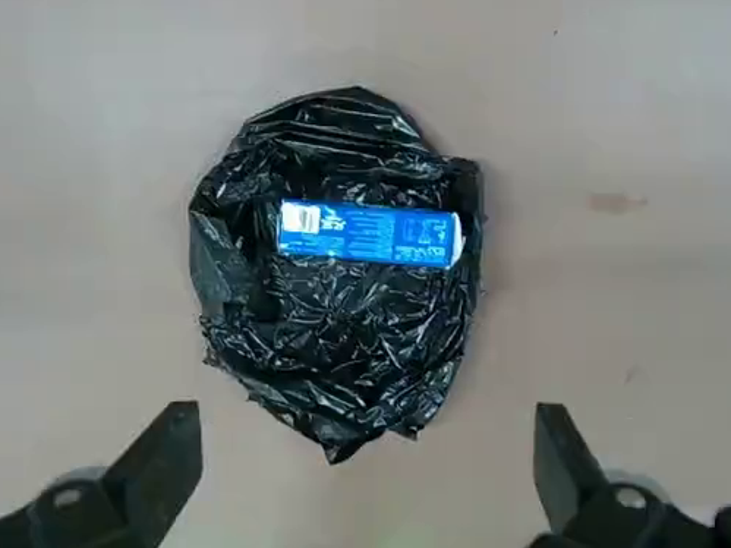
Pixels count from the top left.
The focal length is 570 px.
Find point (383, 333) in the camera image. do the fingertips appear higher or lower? lower
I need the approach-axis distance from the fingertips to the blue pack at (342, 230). 42 centimeters
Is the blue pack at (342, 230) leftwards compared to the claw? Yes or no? yes
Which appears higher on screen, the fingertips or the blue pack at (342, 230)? the blue pack at (342, 230)
